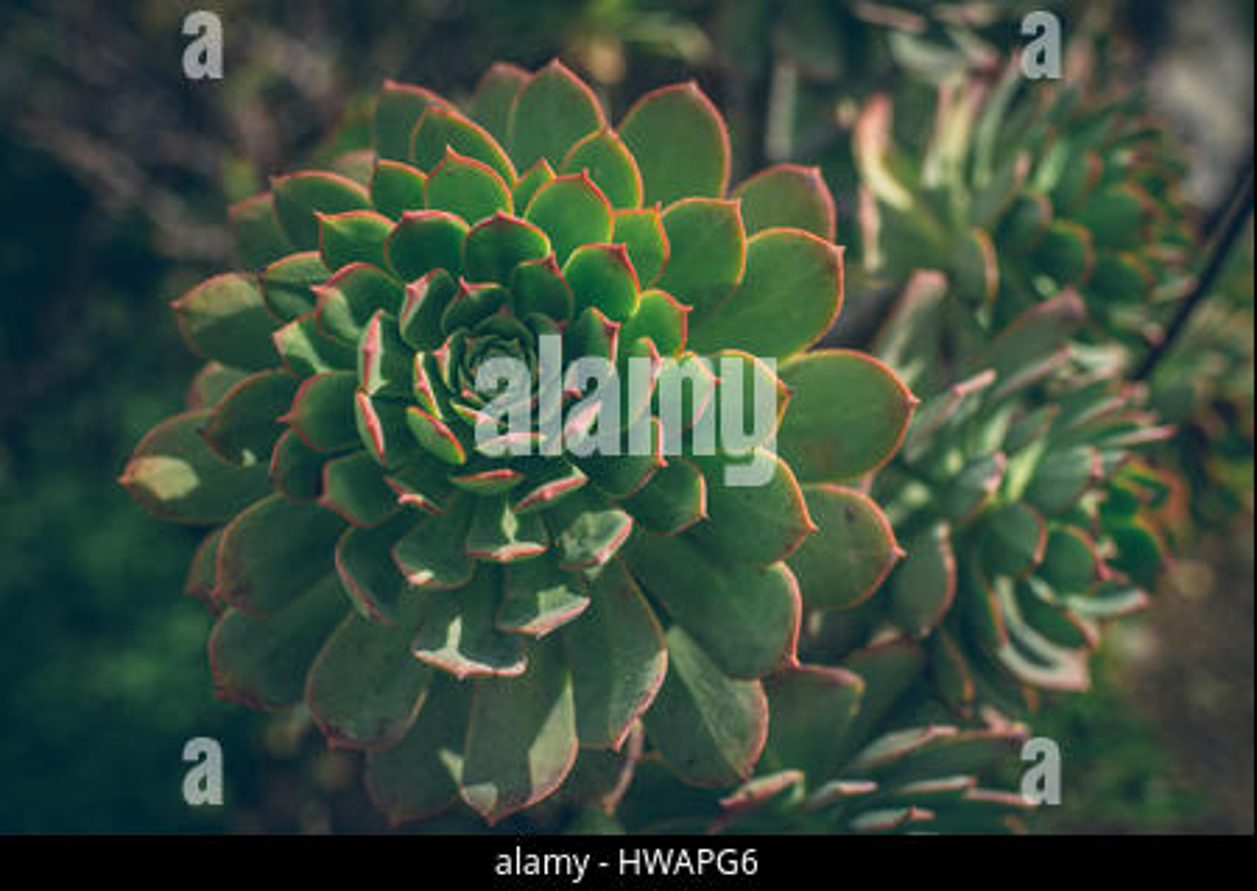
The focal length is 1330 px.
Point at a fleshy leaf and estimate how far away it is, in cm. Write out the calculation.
Location: (520, 735)
Endpoints: (487, 819), (557, 646)
Apparent size = √((557 − 487)² + (819 − 646)²) = 187 px
Real size ≈ 3.8 cm
Distance = focal length × real size / apparent size = 1330 × 3.8 / 187 = 27.0 cm
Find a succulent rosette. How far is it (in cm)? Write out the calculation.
Location: (487, 509)
Endpoints: (347, 744), (705, 101)
Apparent size = √((705 − 347)² + (744 − 101)²) = 736 px
Real size ≈ 15.0 cm
Distance = focal length × real size / apparent size = 1330 × 15.0 / 736 = 27.1 cm
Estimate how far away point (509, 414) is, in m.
0.268
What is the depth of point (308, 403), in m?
0.260
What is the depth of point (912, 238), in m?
0.348
